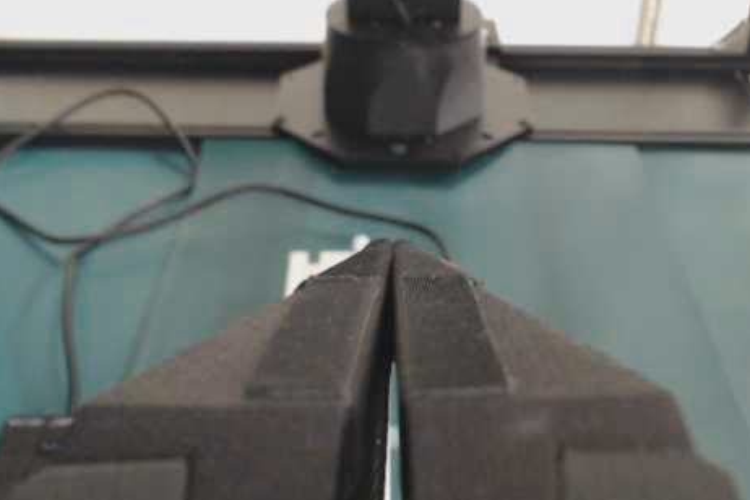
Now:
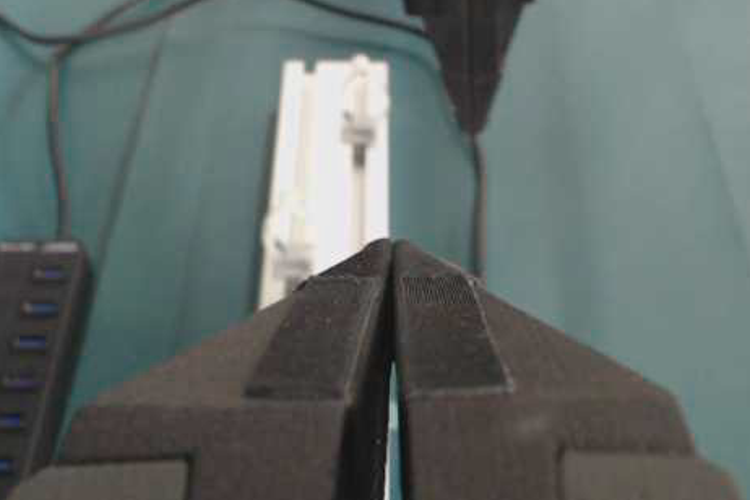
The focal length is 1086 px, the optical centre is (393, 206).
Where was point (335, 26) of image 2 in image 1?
[337, 224]
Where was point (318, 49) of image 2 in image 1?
[322, 244]
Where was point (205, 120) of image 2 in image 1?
[213, 309]
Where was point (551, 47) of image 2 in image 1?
[542, 240]
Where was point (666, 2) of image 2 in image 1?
[649, 200]
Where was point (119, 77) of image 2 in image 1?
[132, 273]
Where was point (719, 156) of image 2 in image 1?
[710, 334]
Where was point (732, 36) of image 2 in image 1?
[714, 229]
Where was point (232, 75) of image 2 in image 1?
[240, 269]
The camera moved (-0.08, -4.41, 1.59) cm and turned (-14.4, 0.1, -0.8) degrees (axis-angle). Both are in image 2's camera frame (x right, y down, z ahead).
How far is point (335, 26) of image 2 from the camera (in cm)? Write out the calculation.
In image 1: (337, 224)
Lens distortion: small
Without the rotation = (337, 224) rotated by (14.4, -0.1, 0.8) degrees = (335, -55)
Parallax in y = -55 - 26 = -81 px
Pixels from centre = -55 - 206 = -261 px
Depth = (focal length * move down - pixels from centre * move ahead) / parallax = (1086 * (-4.41) - (-261) * 1.59) / (-81) = (-4789.26 - (-414.99)) / (-81) = -4374.27 / (-81) = 54.0 cm
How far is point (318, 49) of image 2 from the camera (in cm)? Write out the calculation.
In image 1: (322, 244)
Lens distortion: small
Without the rotation = (322, 244) rotated by (14.4, -0.1, 0.8) degrees = (320, -34)
Parallax in y = -34 - 49 = -83 px
Pixels from centre = -34 - 206 = -240 px
Depth = (focal length * move down - pixels from centre * move ahead) / parallax = (1086 * (-4.41) - (-240) * 1.59) / (-83) = (-4789.26 - (-381.6)) / (-83) = -4407.66 / (-83) = 53.1 cm
